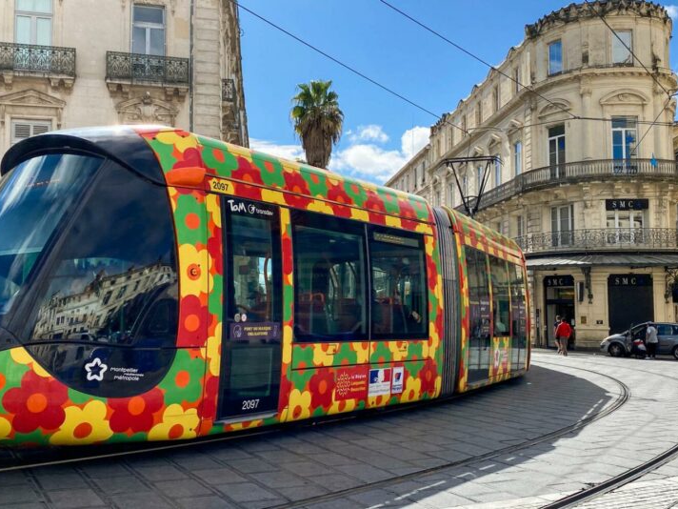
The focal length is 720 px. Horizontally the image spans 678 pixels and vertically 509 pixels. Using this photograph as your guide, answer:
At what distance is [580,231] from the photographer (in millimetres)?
33309

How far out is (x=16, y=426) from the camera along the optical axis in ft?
17.3

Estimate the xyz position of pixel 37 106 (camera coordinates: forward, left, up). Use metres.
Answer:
(20.18, 8.53, 4.19)

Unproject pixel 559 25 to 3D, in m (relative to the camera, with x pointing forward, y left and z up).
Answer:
(34.52, -10.59, 11.00)

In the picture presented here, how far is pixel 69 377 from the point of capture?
17.9 feet

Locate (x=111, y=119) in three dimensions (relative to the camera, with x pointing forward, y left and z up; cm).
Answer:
(2060, 656, 389)

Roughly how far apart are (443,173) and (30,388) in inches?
1929

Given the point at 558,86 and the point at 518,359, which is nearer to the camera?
the point at 518,359

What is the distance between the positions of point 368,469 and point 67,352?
2.70 m

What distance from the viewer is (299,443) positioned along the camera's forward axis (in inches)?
287

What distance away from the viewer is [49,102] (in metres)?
20.2

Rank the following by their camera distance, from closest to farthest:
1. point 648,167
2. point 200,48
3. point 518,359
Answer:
point 518,359
point 200,48
point 648,167

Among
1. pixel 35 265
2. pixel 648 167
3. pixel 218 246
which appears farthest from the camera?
pixel 648 167

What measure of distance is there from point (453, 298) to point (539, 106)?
91.9 feet

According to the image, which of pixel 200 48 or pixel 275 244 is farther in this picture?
pixel 200 48

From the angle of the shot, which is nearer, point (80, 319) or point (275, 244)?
point (80, 319)

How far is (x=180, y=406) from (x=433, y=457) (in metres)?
2.46

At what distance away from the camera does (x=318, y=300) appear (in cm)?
761

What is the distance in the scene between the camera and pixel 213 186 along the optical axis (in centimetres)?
661

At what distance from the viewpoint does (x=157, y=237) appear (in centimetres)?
610

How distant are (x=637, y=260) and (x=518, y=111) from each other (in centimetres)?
1055

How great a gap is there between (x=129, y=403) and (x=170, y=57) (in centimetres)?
1693

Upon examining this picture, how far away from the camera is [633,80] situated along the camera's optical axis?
33.3 m
